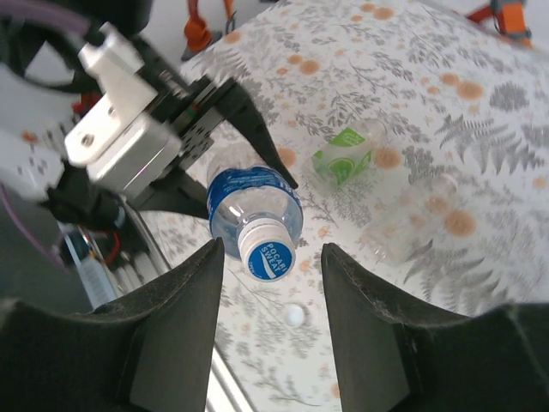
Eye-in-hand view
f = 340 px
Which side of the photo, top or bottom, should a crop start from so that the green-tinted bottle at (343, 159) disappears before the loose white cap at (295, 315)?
Top
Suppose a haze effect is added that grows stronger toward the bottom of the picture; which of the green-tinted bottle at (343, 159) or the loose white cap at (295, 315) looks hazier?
The loose white cap
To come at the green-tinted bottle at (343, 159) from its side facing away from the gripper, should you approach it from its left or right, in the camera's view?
Right
